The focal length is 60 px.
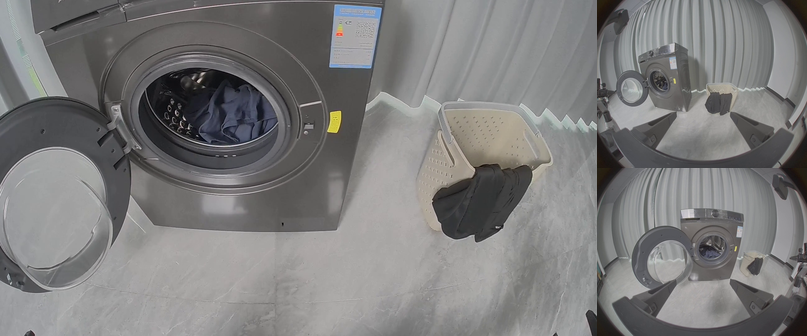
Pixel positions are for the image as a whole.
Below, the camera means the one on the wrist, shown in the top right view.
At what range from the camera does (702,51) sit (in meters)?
0.933

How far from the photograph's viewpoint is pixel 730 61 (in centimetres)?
97.5

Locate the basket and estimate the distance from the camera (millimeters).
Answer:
(722, 88), 820 millimeters

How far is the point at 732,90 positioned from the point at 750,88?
948 millimetres

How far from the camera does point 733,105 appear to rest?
81.5 cm

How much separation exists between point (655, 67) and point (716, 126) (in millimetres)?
945

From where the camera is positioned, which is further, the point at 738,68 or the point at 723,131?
the point at 738,68

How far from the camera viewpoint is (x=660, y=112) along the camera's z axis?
0.693 metres

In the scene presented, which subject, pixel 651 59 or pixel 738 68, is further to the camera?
pixel 738 68

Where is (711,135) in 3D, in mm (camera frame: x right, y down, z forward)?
(93, 531, 452)

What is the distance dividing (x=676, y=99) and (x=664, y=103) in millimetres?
262

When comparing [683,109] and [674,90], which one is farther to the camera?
[683,109]

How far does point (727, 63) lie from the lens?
1.027 m

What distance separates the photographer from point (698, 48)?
0.874m

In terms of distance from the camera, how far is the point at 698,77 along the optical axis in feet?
3.654

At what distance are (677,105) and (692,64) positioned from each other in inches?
29.78

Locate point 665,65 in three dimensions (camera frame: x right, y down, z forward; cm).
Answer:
(-35.9, -17.3, 47.9)

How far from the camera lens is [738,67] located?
1.009 meters
